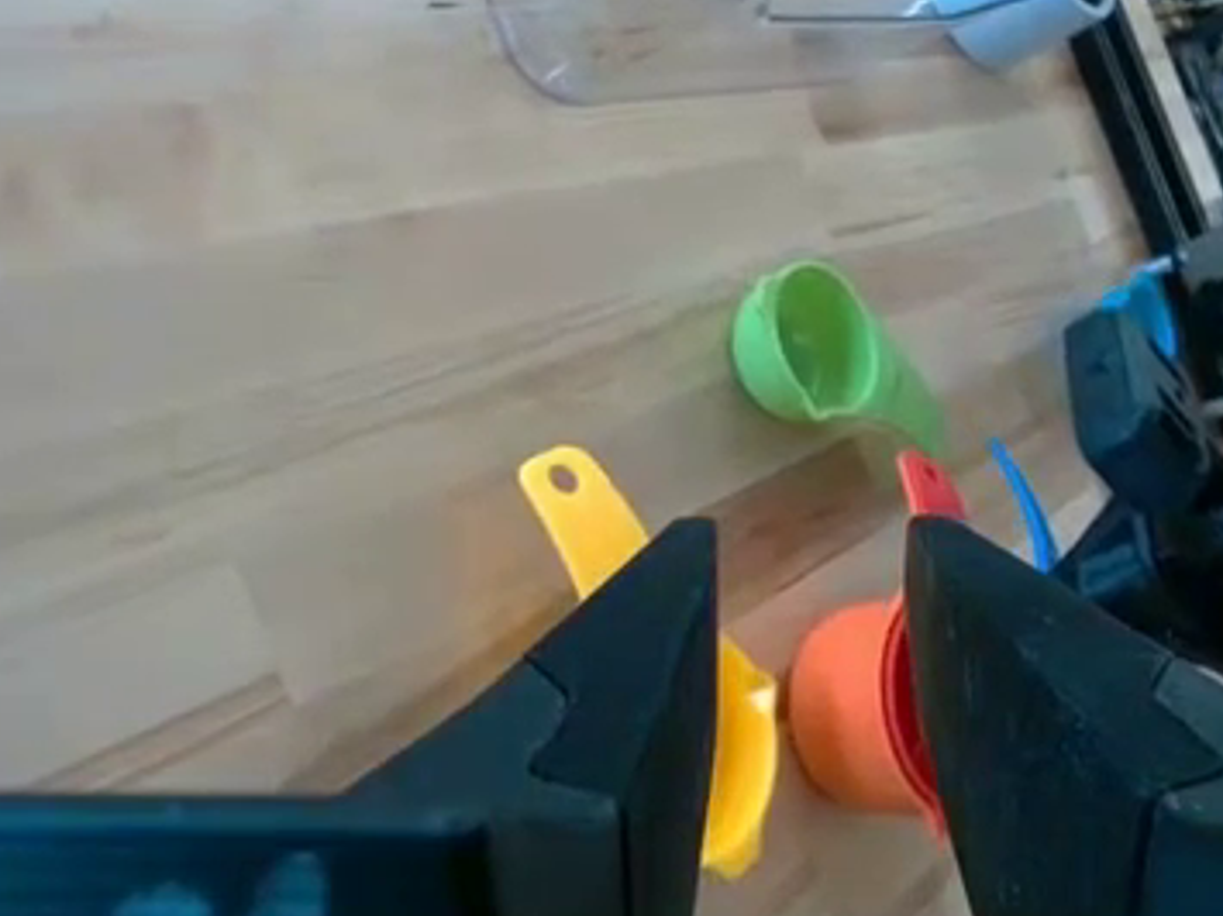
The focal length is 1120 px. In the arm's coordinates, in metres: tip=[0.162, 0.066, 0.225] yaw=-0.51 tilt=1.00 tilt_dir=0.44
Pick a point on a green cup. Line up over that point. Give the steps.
Green cup: at (821, 363)
Going straight down, the gripper lands at: (110, 744)
Error right in the image ~ 0.246 m
Error up in the image ~ 0.172 m
Image right, in the arm's axes = (cos(yaw), sin(yaw)) = (cos(-0.51), sin(-0.51)) = (0.873, -0.488)
Image up, in the arm's axes = (-sin(yaw), cos(yaw)) = (0.488, 0.873)
Move = error right * image right + error up * image up = 0.246 * (0.873, -0.488) + 0.172 * (0.488, 0.873) = (0.299, 0.030) m
New position = tip + move = (0.162, 0.066) + (0.299, 0.030) = (0.461, 0.096) m
Distance to move = sqrt(0.299**2 + 0.030**2) = 0.301 m
Already lined up (within 0.02 m)? 0.301 >= 0.02, so no
